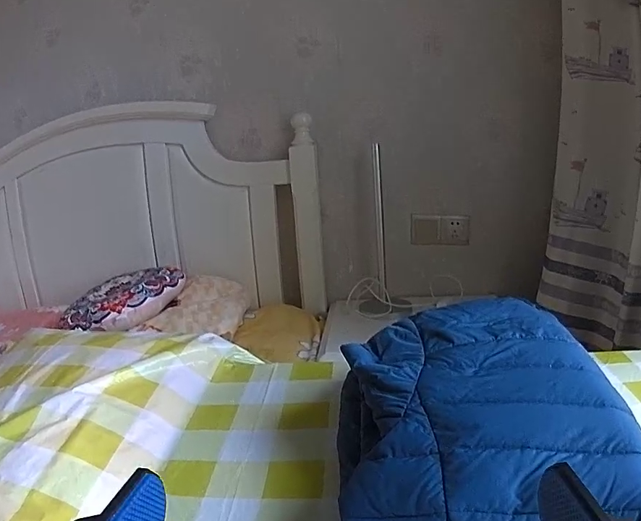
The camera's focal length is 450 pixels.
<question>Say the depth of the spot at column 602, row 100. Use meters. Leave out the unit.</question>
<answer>0.871</answer>
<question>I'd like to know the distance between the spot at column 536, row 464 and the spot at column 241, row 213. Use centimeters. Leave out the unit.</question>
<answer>114.2</answer>
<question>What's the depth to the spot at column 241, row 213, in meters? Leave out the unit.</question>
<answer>1.294</answer>
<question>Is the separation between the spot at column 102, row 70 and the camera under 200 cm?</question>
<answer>yes</answer>
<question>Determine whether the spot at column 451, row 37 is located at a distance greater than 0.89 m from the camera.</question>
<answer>yes</answer>
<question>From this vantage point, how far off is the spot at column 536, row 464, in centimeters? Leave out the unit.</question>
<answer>25.1</answer>
